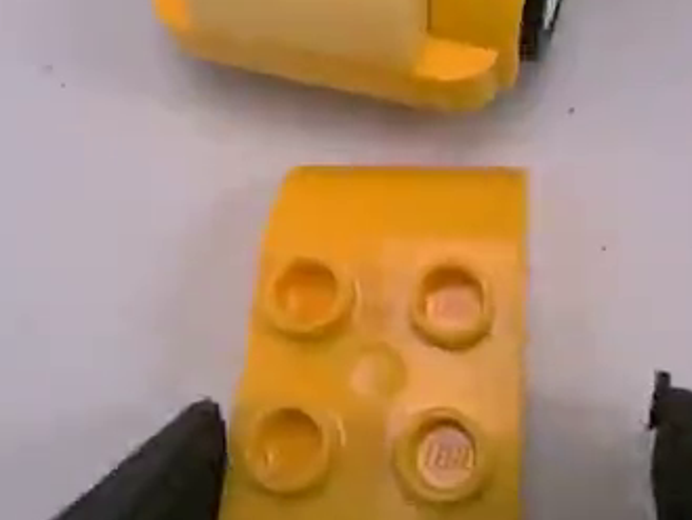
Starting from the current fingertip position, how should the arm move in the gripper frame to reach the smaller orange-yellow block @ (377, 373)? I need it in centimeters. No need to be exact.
Left 1 centimeter, then up 1 centimeter, then back 0 centimeters

